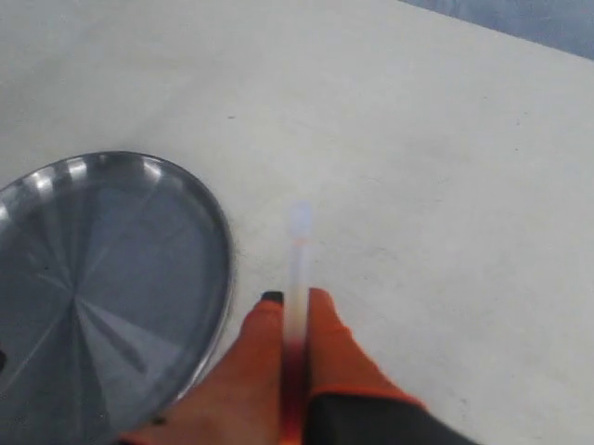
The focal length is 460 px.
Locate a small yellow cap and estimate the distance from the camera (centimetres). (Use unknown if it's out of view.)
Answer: unknown
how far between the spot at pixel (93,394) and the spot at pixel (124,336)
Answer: About 4.2 cm apart.
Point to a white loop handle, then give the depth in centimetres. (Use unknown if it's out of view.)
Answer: unknown
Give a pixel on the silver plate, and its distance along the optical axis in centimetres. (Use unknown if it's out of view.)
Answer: (222,243), 35.7 cm
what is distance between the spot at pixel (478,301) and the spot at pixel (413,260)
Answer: It's about 5.1 cm.
